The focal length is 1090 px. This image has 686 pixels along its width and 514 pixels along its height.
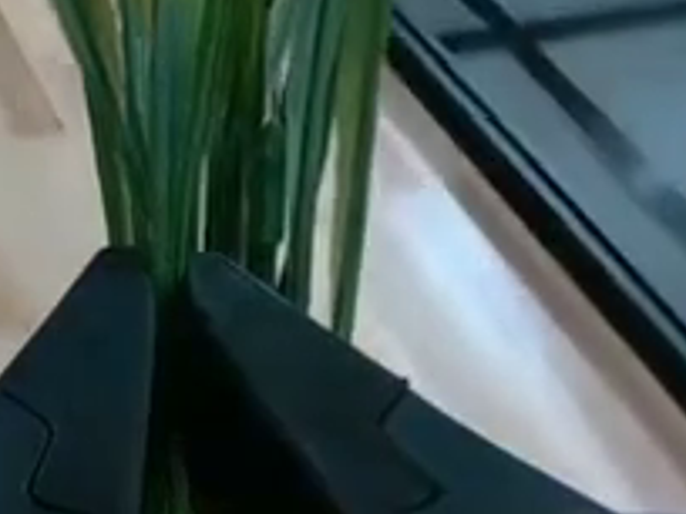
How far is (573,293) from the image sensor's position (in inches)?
20.16

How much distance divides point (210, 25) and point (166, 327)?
0.107 feet

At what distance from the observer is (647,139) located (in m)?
2.051

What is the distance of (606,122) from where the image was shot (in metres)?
2.057

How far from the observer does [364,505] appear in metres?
0.064

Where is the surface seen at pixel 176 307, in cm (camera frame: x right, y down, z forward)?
(-1.5, 0.4, 9.6)

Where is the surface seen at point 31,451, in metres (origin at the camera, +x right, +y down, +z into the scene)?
(-0.019, 0.012, 0.065)

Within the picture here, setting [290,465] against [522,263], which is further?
[522,263]

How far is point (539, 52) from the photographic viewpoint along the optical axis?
84.50 inches

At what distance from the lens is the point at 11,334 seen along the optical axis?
410mm

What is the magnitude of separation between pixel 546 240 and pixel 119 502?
0.475 metres

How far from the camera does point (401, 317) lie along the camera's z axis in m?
0.476

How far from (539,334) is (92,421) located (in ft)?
1.418

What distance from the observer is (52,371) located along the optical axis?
76 millimetres

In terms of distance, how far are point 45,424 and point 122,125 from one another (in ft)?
0.153

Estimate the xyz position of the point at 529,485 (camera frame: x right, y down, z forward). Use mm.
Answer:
(10, 13, 69)

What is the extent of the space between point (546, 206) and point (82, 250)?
211 millimetres

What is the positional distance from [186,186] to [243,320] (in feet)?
0.084

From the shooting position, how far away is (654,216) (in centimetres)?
191.4

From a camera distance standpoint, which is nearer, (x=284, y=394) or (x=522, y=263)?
(x=284, y=394)
